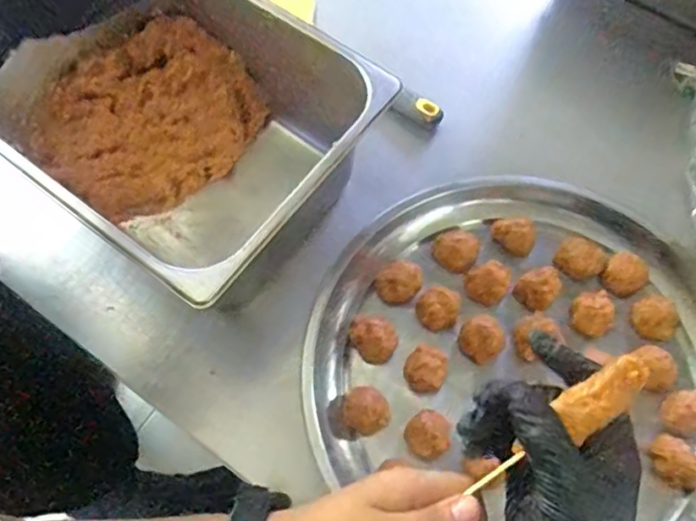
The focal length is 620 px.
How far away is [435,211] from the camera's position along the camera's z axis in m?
0.613

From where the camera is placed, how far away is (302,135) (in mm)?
720

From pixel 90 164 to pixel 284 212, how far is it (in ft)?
0.827

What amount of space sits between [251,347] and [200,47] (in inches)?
12.51

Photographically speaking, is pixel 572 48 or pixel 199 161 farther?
pixel 572 48

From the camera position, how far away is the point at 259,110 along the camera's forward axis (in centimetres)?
69.3

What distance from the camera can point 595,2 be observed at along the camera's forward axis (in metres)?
0.779

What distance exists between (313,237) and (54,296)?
274mm

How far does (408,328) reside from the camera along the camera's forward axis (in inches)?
24.46

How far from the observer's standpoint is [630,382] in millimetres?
321

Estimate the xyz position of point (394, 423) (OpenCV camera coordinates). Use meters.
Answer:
(0.042, 0.149, 0.570)

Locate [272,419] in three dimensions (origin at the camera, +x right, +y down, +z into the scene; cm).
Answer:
(-7.5, 15.7, 61.4)

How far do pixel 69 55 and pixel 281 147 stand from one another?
0.762ft

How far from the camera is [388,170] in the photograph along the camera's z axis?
66.7cm

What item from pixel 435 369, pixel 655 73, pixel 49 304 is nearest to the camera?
pixel 435 369

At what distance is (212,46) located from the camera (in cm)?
66.2

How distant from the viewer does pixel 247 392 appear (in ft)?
2.008

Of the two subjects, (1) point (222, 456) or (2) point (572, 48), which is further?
(2) point (572, 48)

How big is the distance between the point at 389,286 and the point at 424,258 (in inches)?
2.66

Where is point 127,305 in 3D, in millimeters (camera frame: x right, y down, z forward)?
(-217, 45, 614)

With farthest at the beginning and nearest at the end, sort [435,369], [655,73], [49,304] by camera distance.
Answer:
[655,73]
[49,304]
[435,369]

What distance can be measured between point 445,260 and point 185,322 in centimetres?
26.1

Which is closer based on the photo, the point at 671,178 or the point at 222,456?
the point at 222,456
